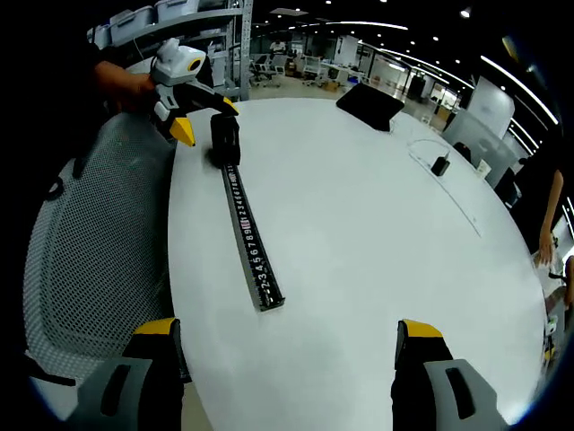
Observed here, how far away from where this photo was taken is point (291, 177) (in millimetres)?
297

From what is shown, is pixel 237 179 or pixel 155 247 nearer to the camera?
pixel 155 247

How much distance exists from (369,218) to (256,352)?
22.8cm

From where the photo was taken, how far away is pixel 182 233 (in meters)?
0.214

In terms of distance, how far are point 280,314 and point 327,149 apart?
1.068 feet

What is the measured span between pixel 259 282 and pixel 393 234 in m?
0.198

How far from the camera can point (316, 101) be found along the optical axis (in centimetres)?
59.6

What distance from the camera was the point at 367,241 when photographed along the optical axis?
23.6 centimetres

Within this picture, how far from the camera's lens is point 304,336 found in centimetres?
16.1

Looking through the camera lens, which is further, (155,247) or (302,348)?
(155,247)

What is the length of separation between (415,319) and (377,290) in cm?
6.8

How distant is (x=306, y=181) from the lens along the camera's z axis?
0.294 m

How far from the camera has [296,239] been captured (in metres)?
0.228

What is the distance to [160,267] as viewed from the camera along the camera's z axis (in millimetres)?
207

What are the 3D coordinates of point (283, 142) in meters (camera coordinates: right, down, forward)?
(-0.011, -0.173, 0.364)

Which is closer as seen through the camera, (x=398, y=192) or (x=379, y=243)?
(x=379, y=243)

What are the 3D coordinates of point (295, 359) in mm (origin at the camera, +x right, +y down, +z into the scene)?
(6, 124, 146)
